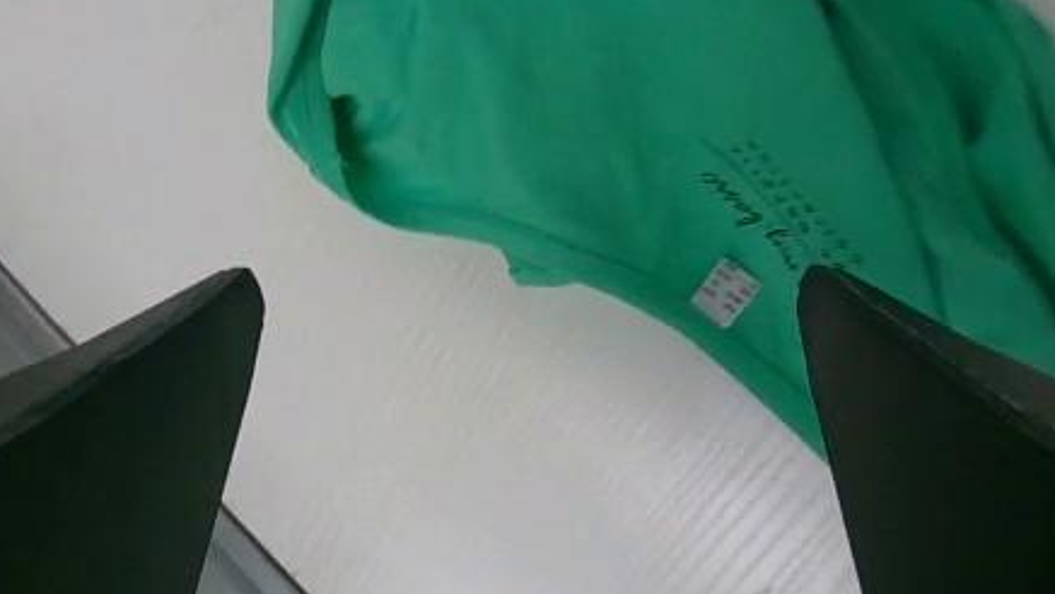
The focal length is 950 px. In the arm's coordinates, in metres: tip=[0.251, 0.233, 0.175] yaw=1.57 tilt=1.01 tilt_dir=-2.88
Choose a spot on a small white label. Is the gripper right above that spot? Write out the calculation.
Small white label: at (727, 293)
Where the gripper would land: (719, 274)
Error right in the image ≈ 0.002 m
Error up in the image ≈ -0.006 m
Image right, in the arm's axes = (cos(yaw), sin(yaw)) = (cos(1.57), sin(1.57)) = (0.001, 1.000)
Image up, in the arm's axes = (-sin(yaw), cos(yaw)) = (-1.000, 0.001)
Move = error right × image right + error up × image up = 0.002 × (0.001, 1.000) + (-0.006) × (-1.000, 0.001) = (0.006, 0.002) m
Target = tip + move = (0.251, 0.233) + (0.006, 0.002) = (0.257, 0.235) m
Length of the move = √(0.006² + 0.002²) = 0.006 m
Lined up (within 0.02 m)? 0.006 < 0.02, so yes
